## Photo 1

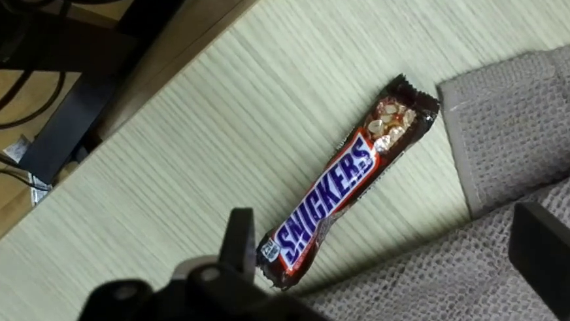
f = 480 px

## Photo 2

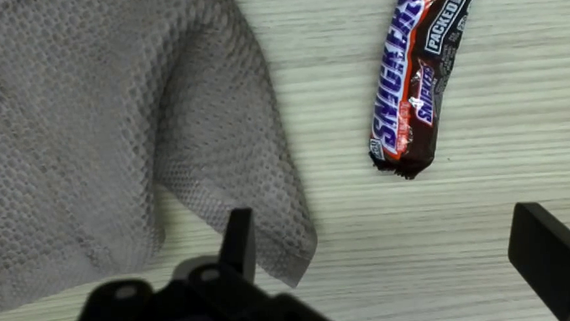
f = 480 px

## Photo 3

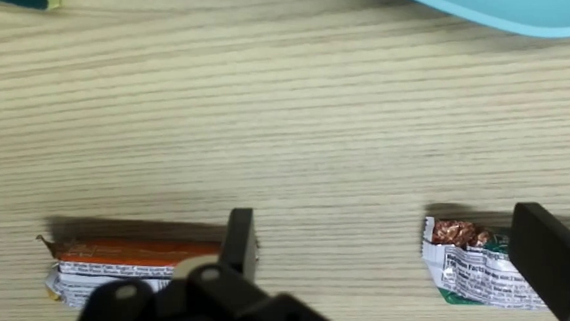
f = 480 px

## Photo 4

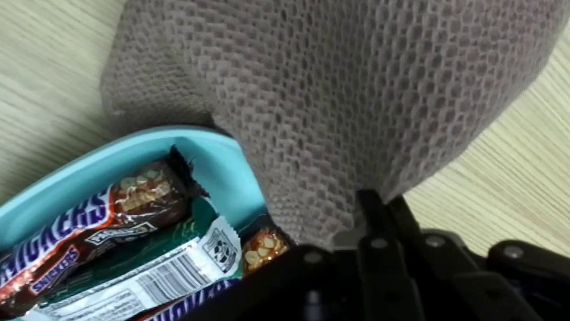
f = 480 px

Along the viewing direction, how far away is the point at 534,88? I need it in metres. 0.297
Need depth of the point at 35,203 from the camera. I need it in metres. 0.252
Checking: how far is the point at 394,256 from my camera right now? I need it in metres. 0.112
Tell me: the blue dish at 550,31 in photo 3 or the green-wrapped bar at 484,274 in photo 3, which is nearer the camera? blue dish
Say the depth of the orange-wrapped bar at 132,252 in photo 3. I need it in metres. 0.261
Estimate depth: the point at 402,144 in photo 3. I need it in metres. 0.238
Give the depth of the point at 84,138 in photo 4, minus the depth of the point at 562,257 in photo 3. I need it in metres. 0.121
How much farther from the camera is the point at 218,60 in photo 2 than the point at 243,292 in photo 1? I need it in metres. 0.124
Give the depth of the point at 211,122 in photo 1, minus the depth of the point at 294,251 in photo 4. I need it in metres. 0.154
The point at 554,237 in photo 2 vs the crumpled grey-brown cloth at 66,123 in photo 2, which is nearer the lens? point at 554,237 in photo 2
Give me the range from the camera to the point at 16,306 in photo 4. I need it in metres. 0.243
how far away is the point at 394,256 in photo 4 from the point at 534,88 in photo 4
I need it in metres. 0.236
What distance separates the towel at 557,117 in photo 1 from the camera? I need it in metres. 0.274
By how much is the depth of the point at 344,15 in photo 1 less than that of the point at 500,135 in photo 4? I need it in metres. 0.042
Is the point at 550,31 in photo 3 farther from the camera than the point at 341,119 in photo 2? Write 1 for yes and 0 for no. 0
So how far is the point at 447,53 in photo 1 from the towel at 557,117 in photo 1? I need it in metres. 0.075
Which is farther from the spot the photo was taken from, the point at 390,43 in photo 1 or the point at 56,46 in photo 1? point at 56,46 in photo 1
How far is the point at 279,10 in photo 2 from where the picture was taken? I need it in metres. 0.250
